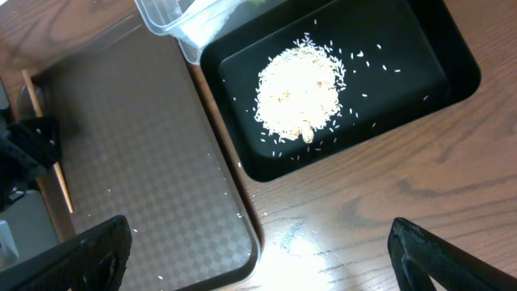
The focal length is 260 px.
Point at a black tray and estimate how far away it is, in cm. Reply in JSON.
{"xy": [409, 25], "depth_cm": 31.0}
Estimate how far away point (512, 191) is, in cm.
28.9
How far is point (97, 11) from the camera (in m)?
0.408
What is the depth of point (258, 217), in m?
0.354
